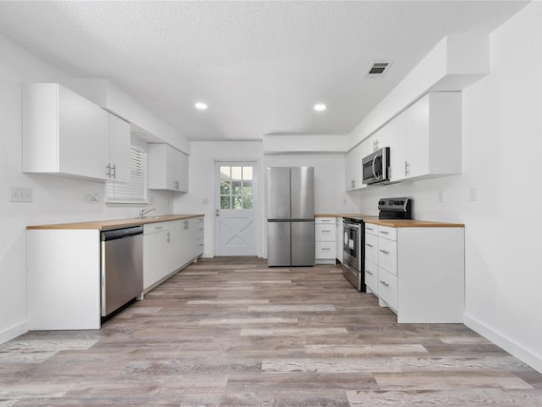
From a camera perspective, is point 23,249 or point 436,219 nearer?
point 23,249

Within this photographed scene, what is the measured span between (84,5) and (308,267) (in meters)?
4.36

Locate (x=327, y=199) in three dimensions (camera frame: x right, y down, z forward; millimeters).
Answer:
(1190, -78, 5894)

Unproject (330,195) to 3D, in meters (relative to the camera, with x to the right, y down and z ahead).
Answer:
(1.25, -0.16, 5.88)

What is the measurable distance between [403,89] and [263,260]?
12.7 ft

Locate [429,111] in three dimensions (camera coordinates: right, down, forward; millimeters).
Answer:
(1465, -853, 2555)

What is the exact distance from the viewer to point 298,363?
1917 mm

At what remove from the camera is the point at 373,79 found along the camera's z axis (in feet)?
9.81

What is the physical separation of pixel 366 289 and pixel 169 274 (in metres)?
2.74

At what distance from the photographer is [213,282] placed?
404cm

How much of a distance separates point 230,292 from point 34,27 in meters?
3.08

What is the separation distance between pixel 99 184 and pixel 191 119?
168 centimetres

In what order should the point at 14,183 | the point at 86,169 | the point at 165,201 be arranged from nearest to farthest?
the point at 14,183
the point at 86,169
the point at 165,201

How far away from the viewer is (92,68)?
9.34 feet

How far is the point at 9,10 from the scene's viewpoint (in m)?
2.02

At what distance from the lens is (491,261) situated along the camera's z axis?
2.18 metres

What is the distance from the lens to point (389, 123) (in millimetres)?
3513

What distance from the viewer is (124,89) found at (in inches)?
131

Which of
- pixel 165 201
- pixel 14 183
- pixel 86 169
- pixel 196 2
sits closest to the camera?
pixel 196 2

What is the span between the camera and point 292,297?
3.30 m

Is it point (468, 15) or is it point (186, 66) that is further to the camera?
point (186, 66)

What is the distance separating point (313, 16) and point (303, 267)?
3896mm
